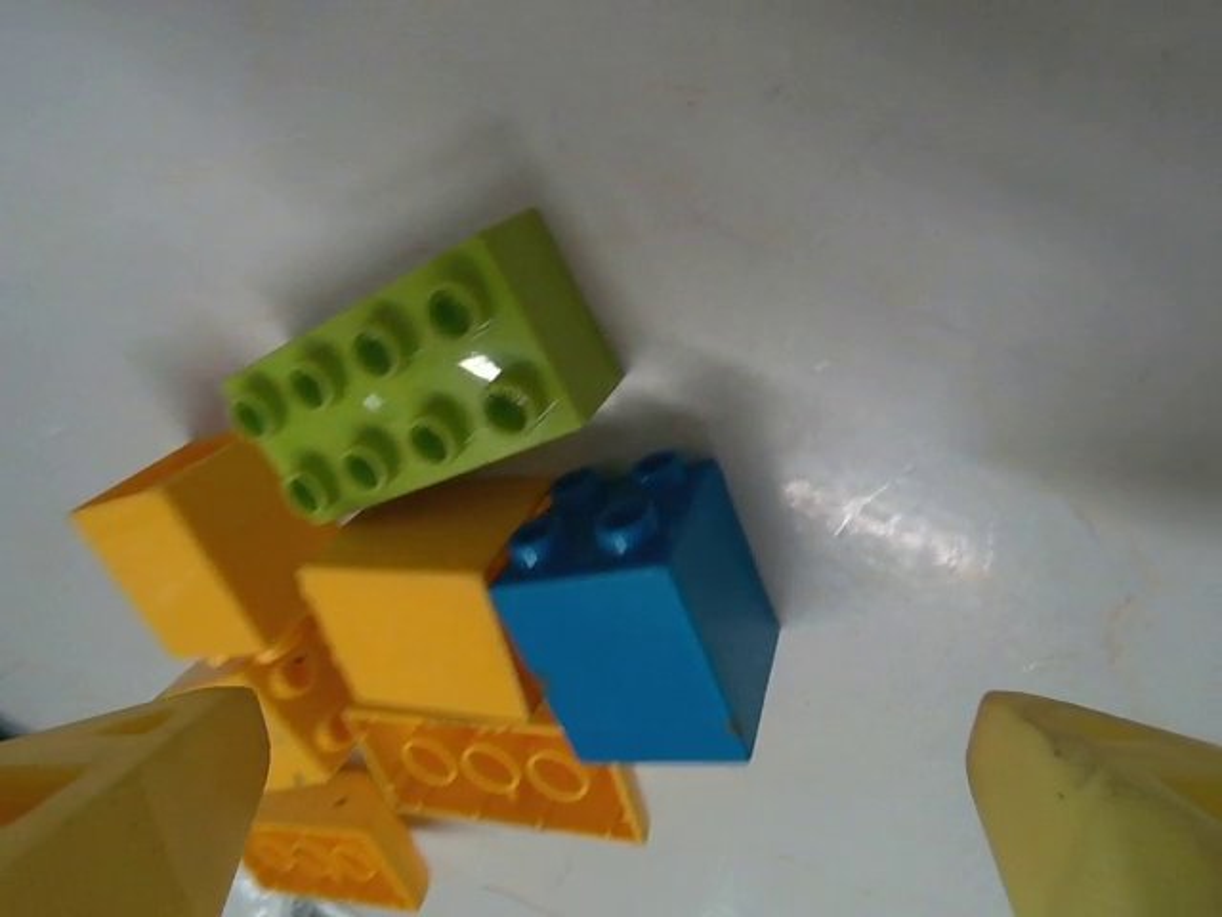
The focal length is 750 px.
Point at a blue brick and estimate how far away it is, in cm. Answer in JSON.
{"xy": [640, 612], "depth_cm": 10.8}
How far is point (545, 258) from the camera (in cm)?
11.4
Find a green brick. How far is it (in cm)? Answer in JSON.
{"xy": [422, 373], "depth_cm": 11.6}
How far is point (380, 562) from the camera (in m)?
0.126
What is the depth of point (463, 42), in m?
0.109
